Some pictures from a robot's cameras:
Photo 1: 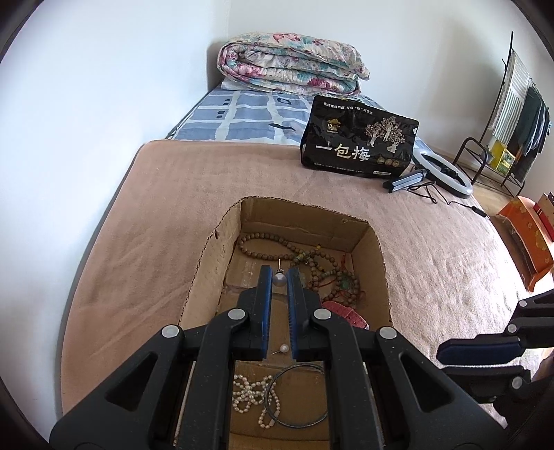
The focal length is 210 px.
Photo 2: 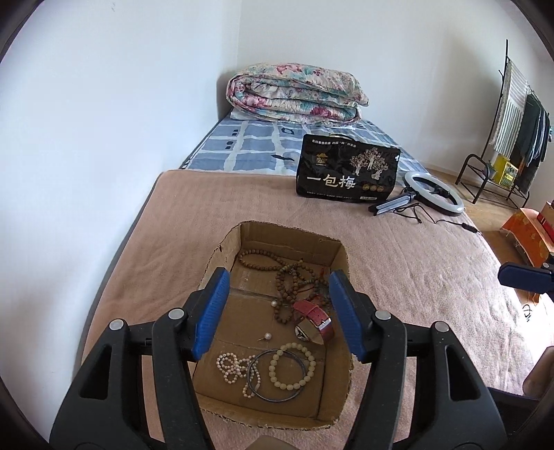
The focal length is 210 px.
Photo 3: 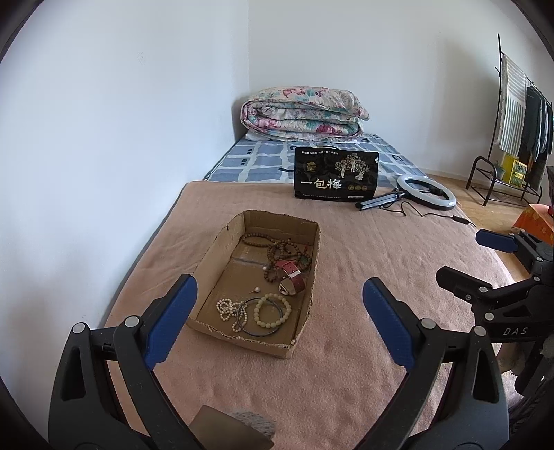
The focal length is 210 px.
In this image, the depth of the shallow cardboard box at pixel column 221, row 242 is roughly 15.3 in.
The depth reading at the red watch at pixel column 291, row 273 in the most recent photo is 12.4 in.
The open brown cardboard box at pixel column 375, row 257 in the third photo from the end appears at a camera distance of 8.6 in.
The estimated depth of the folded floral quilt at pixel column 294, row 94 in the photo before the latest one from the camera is 37.2 in.
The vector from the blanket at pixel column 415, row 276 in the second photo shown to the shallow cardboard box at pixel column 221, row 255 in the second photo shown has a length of 13.8 in.
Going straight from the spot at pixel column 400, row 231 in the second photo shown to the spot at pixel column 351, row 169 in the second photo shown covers 7.2 in.
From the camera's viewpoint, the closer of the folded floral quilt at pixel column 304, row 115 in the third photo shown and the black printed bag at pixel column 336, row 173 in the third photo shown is the black printed bag.
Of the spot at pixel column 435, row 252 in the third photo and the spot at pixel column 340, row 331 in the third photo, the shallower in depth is the spot at pixel column 340, row 331 in the third photo.
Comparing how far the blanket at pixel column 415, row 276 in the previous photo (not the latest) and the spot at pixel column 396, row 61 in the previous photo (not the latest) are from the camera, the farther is the spot at pixel column 396, row 61 in the previous photo (not the latest).
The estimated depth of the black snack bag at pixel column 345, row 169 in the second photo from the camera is 17.9 in.
